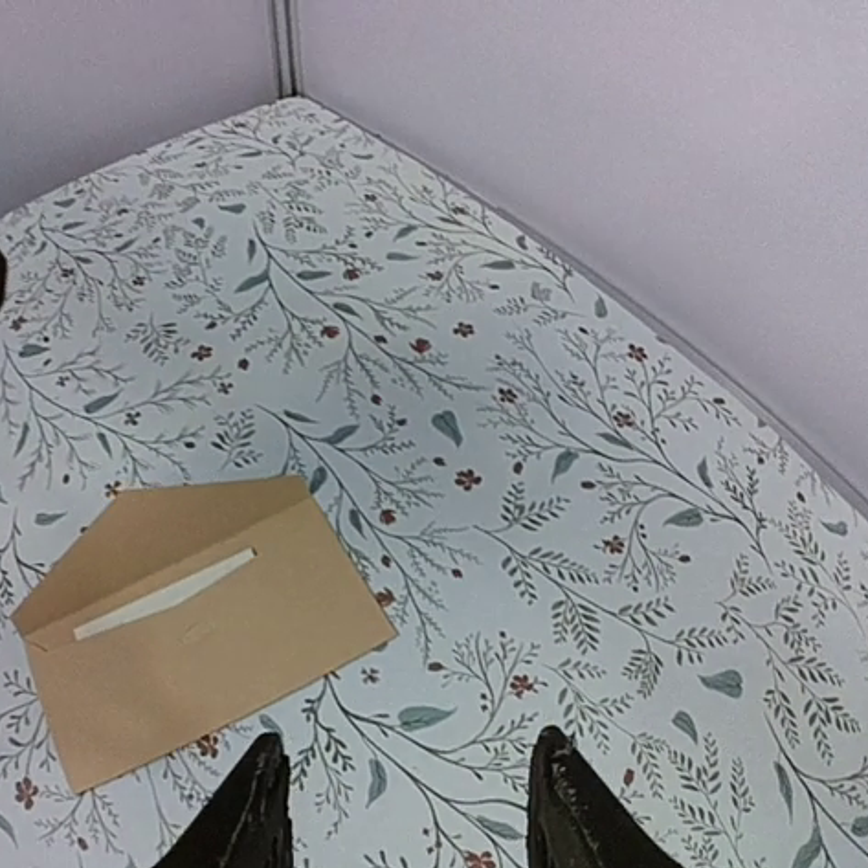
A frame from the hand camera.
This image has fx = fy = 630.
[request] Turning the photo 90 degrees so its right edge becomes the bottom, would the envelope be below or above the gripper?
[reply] Above
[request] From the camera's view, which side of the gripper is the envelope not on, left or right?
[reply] Right
